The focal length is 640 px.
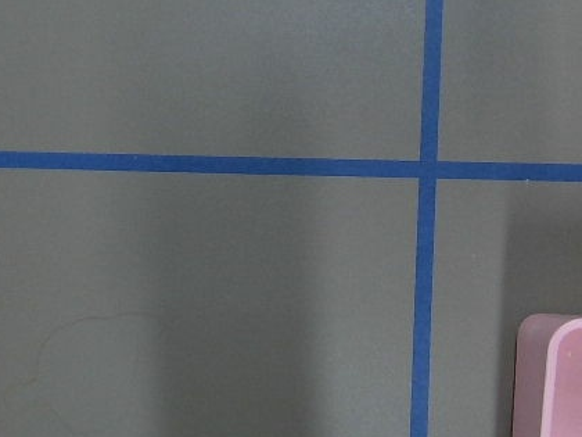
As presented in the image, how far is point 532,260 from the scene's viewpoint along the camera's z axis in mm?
358

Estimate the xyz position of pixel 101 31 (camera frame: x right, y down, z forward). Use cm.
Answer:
(-11.3, -11.2, 39.8)

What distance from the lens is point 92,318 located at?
39.3 centimetres

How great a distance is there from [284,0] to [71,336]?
0.237 meters

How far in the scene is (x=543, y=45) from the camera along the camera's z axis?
0.361 metres

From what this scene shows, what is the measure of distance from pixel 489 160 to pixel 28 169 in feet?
0.903

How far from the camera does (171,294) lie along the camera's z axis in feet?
1.268

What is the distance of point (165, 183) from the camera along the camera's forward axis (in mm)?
389

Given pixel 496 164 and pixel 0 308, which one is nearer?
pixel 496 164

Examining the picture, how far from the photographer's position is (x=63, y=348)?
0.395 meters

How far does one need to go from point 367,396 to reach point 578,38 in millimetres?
239

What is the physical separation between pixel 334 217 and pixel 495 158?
99mm

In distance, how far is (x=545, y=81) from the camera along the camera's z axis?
0.361 meters

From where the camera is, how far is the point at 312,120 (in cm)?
37.9

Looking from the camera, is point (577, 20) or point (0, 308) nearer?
point (577, 20)

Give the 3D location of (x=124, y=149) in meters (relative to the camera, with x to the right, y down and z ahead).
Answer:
(-0.099, -0.041, 0.394)

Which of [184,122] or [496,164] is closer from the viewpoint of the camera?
[496,164]

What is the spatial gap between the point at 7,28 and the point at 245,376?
0.836 feet

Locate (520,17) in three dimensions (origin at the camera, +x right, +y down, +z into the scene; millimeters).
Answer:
(132, -116, 364)

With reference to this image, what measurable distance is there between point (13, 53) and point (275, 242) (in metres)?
0.197

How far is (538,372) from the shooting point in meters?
0.279
